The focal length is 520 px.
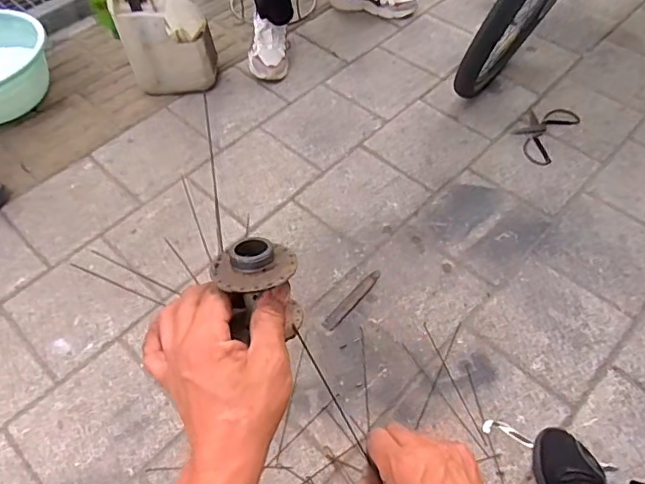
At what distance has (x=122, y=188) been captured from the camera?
1.26m

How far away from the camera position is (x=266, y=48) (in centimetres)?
145.5

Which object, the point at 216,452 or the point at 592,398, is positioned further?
the point at 592,398

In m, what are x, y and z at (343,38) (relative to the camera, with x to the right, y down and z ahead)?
(0.066, -0.631, 1.605)

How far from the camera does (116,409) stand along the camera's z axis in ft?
3.20

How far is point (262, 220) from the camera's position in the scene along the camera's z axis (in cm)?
121.6

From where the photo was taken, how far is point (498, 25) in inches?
41.79

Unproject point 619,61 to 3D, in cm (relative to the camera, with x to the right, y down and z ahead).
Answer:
(83.2, -50.7, 144.8)

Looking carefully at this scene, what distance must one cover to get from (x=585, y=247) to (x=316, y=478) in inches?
30.23

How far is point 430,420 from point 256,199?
63.9 centimetres

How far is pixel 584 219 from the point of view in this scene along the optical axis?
1201 millimetres

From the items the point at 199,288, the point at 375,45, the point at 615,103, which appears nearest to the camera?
the point at 199,288

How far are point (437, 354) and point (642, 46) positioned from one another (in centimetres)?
123.0

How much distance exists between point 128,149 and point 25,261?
383mm

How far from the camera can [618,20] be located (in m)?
1.61

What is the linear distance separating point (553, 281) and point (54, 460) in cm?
103.4

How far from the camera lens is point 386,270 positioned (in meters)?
1.14

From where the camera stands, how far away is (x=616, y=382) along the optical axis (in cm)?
99.1

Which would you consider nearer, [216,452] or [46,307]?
[216,452]

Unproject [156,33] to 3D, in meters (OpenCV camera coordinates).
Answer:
(-0.410, -0.513, 1.272)

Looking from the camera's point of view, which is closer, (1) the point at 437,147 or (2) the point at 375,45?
(1) the point at 437,147

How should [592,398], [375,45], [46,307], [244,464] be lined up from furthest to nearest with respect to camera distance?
1. [375,45]
2. [46,307]
3. [592,398]
4. [244,464]

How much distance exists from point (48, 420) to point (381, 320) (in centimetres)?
65.9
